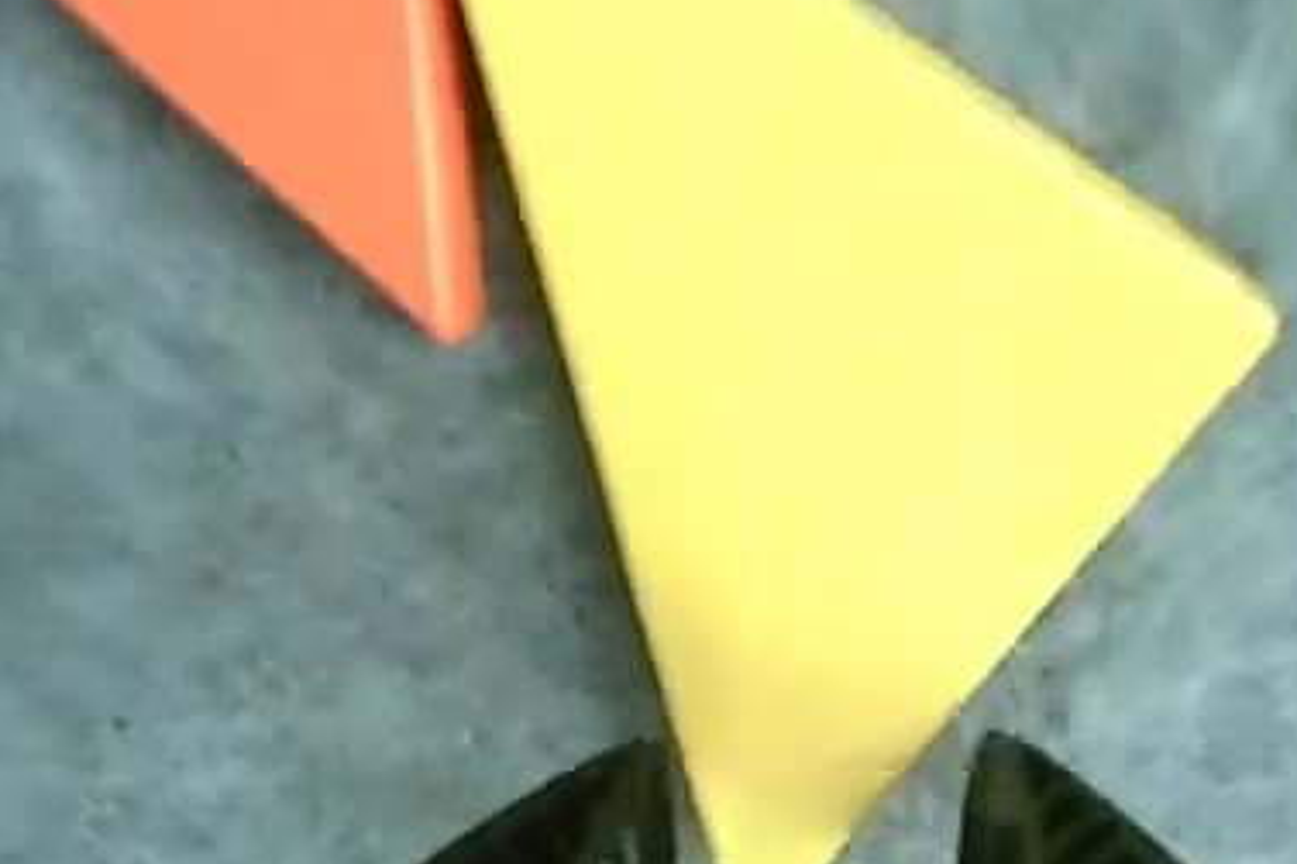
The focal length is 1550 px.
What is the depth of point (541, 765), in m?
0.138
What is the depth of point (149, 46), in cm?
10.4
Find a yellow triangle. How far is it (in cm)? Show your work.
Position in the image: (889, 349)
Edges: (559, 324), (1091, 169)
Size in the image = sqrt((1091 - 559)^2 + (324 - 169)^2) = 554 px
True size: about 3.8 cm
Distance = focal length * true size / size in the image = 1550 * 3.8 / 554 = 10.6 cm
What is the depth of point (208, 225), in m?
0.118
